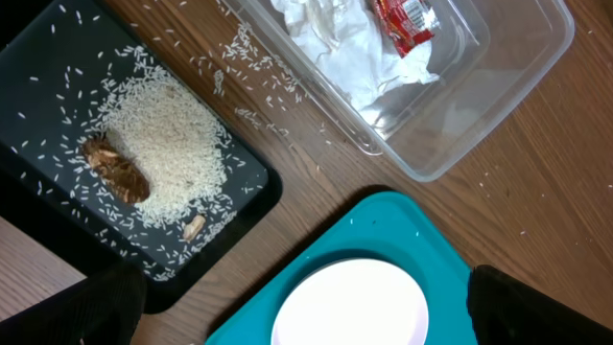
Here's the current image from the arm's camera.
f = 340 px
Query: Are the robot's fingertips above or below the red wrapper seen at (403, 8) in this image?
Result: below
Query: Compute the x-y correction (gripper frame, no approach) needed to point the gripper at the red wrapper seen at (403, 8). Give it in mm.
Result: right 87mm, up 59mm
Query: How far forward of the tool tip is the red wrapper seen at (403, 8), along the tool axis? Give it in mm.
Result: 273mm
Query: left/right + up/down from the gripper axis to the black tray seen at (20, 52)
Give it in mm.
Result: left 242mm, up 28mm
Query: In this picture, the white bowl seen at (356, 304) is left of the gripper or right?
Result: right
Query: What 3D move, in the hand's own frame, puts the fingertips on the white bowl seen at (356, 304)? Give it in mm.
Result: right 55mm, down 253mm, forward 208mm
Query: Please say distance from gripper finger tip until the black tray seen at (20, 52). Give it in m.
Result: 0.328m
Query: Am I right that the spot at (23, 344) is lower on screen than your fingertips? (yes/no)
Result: yes
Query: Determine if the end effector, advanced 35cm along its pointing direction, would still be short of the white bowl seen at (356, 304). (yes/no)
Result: no
